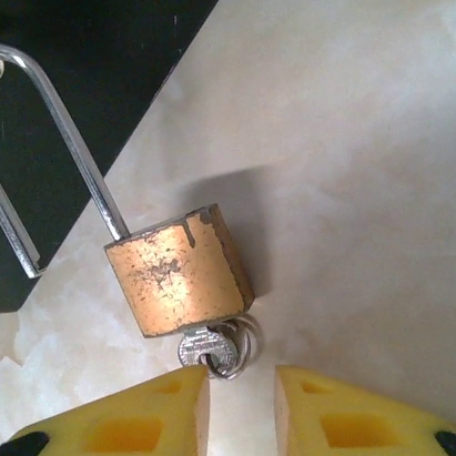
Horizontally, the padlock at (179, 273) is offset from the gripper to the left.
